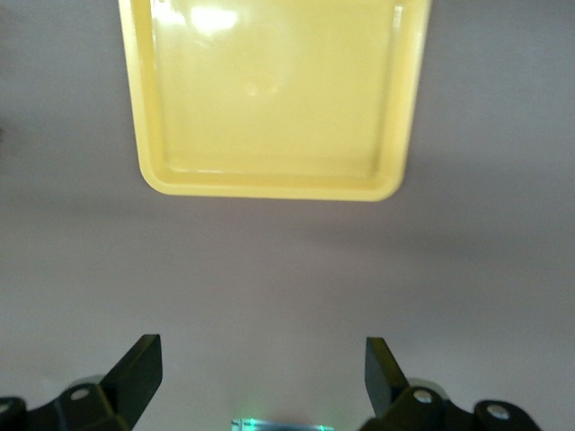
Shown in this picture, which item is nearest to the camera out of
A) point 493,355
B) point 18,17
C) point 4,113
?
point 18,17

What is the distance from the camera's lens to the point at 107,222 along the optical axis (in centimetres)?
49.8

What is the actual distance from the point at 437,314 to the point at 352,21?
445 millimetres

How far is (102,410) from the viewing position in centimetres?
10.0

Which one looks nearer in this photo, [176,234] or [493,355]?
[176,234]

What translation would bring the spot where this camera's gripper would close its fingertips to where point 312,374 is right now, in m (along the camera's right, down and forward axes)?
(0.050, 0.216, 0.439)

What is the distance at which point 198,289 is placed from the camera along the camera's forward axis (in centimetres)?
53.8

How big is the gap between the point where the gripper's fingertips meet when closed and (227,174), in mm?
338

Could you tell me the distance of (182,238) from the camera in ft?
1.663

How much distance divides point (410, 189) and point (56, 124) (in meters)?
0.478

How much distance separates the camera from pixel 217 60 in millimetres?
420

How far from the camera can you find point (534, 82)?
0.427 meters

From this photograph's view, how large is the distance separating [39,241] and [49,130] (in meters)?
0.170

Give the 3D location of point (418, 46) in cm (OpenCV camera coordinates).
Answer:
(14.9, -19.8, 39.9)

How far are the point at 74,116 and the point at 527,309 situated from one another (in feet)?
2.372

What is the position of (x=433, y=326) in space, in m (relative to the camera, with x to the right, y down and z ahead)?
(0.234, 0.179, 0.563)

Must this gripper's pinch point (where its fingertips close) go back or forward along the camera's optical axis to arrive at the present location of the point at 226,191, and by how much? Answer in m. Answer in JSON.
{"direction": "forward", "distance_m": 0.295}

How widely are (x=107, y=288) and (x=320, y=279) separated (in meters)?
0.331

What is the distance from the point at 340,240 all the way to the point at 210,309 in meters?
0.234

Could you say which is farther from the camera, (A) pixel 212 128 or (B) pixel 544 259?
(B) pixel 544 259

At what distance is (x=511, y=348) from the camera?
1.904 feet

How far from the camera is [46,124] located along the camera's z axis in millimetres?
447

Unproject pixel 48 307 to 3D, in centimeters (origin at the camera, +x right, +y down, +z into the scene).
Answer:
(-38.5, 14.5, 55.1)

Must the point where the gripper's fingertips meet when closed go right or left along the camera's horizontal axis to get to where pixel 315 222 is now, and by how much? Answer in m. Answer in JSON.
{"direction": "right", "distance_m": 0.048}

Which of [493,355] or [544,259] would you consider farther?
[493,355]

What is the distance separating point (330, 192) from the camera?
458mm

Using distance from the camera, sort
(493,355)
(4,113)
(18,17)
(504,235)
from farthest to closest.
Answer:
(493,355) > (504,235) > (4,113) > (18,17)
